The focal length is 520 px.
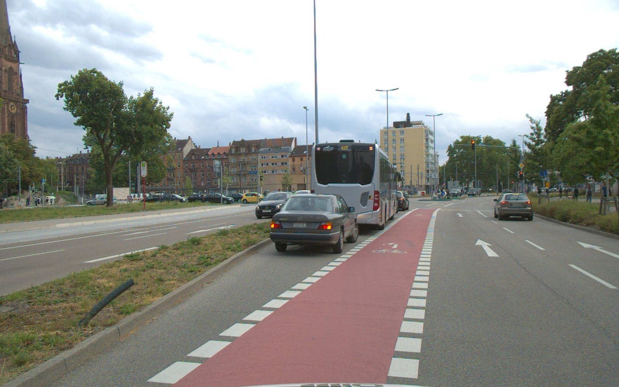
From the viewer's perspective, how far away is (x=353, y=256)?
1249cm

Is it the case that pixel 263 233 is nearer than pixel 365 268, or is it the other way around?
pixel 365 268

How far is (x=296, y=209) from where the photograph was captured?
1318 centimetres

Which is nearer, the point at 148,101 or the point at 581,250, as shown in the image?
the point at 581,250

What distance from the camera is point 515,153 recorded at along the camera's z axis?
5620 centimetres

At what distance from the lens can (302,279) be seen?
29.9 ft

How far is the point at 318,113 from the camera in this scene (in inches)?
1142

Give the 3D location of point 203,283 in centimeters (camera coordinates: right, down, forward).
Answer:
(-178, 143, 836)

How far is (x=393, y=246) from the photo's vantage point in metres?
14.7

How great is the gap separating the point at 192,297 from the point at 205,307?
2.40 feet

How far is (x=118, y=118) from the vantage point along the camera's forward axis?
43.5m

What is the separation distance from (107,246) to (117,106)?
2955 centimetres

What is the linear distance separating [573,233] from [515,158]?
39123mm

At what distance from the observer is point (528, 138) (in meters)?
35.7

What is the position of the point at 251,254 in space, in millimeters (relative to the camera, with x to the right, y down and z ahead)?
(-1505, 1473, 12460)

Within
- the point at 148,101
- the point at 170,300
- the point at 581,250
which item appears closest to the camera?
the point at 170,300

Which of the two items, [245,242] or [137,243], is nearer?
[245,242]

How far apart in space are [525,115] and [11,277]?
110ft

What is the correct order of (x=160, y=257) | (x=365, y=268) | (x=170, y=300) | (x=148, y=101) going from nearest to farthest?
(x=170, y=300) → (x=365, y=268) → (x=160, y=257) → (x=148, y=101)

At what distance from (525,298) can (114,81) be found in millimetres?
41710

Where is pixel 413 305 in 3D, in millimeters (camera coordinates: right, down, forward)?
(1349, 1499, 7106)

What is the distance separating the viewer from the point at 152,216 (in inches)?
1371

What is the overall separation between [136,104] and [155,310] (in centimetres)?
4089
